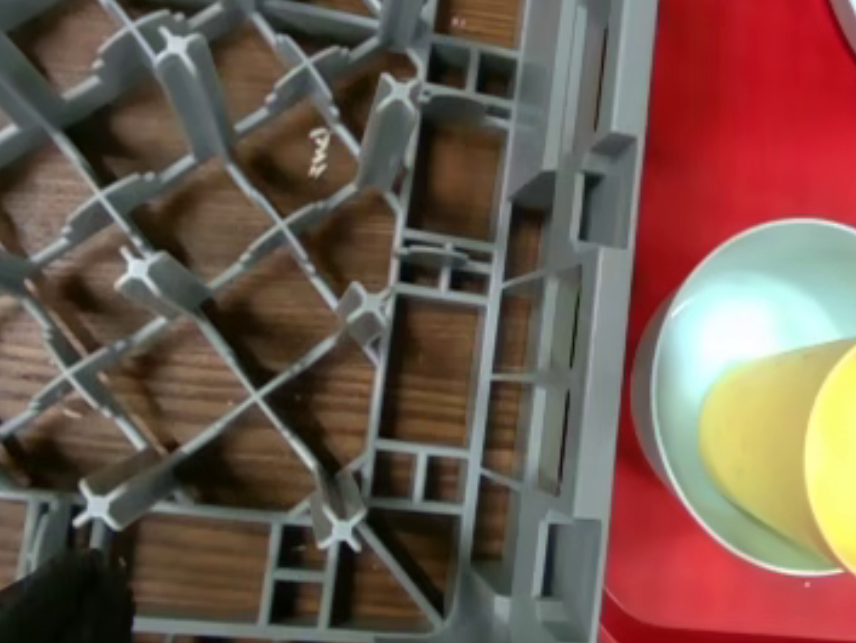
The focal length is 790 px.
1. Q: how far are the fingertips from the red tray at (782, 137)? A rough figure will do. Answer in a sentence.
The gap is 28 centimeters.
